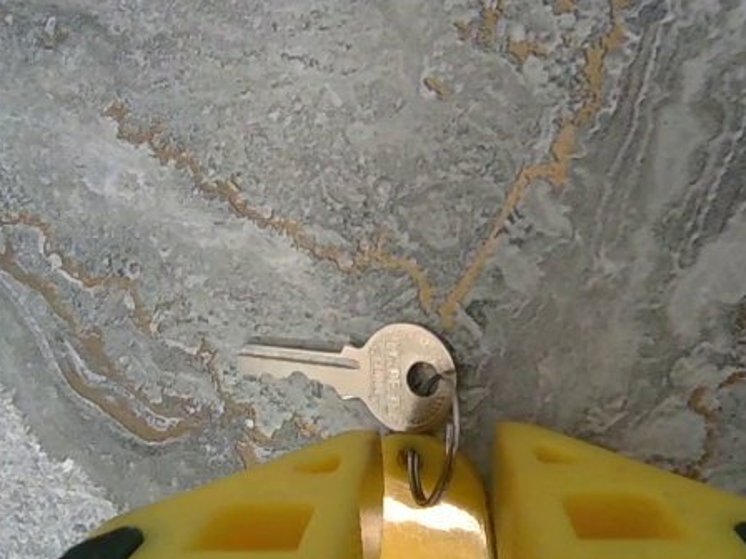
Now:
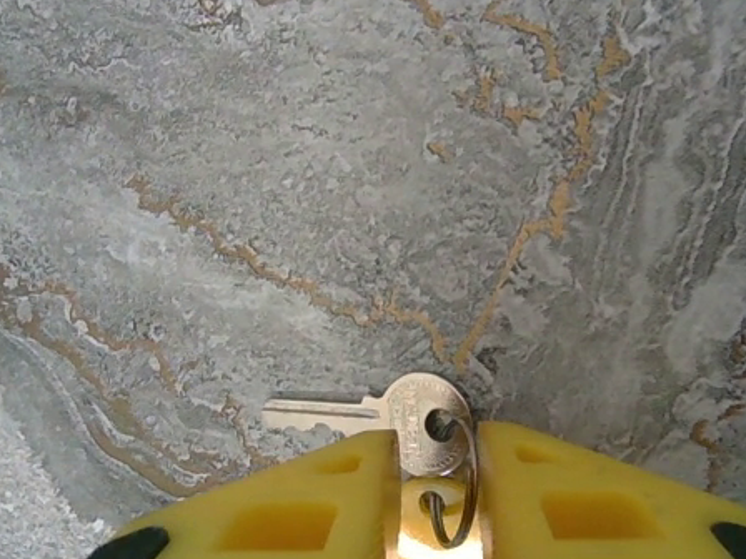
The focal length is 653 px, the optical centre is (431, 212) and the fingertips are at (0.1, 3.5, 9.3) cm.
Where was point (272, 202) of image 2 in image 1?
[256, 136]
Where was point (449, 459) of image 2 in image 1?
[430, 415]
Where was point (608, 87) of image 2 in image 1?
[624, 22]
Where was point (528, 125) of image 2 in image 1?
[534, 62]
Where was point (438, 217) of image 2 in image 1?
[432, 158]
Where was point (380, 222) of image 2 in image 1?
[370, 161]
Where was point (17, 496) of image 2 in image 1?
out of view
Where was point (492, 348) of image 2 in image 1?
[481, 301]
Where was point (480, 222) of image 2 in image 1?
[477, 165]
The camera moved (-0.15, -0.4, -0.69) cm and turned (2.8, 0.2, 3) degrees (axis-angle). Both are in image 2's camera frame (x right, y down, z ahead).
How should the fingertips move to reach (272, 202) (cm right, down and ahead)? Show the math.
Match in image 1: (256, 136)
Lens distortion: small
Corrected for the turn = (256, 136) rotated by (-2.8, -0.2, -3) degrees = (251, 177)
Parallax in y = 177 - 202 = -25 px
Pixels from centre = 177 - 212 = -35 px
Depth = (focal length * move down - pixels from centre * move ahead) / parallax = (653 * (-0.4) - (-35) * (-0.69)) / (-25) = (-261.2 - 24.15) / (-25) = -285.35 / (-25) = 11.4 cm
Right of the camera = (x - centre x) * depth / focal length = (272 - 431) * 11.4 / 653 = -2.8 cm
Down from the camera = (y - centre y) * depth / focal length = (202 - 212) * 11.4 / 653 = -0.2 cm
Offset = (right, down, depth) - fingertips = (-2.8, -0.2, 11.4) - (0.1, 3.5, 9.3) = (-2.9, -3.7, 2.1) cm
Between the fingers? no
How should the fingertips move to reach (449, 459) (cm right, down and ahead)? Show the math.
Match in image 1: (430, 415)
Lens distortion: small, but the parallax is too slight for a reliable depth
Depth ≈ 10.4 cm
Right of the camera = (x - centre x) * depth / focal length = (449 - 431) * 10.4 / 653 = 0.3 cm
Down from the camera = (y - centre y) * depth / focal length = (459 - 212) * 10.4 / 653 = 3.9 cm
Offset = (right, down, depth) - fingertips = (0.3, 3.9, 10.4) - (0.1, 3.5, 9.3) = (0.2, 0.4, 1.1) cm
Between the fingers? maybe
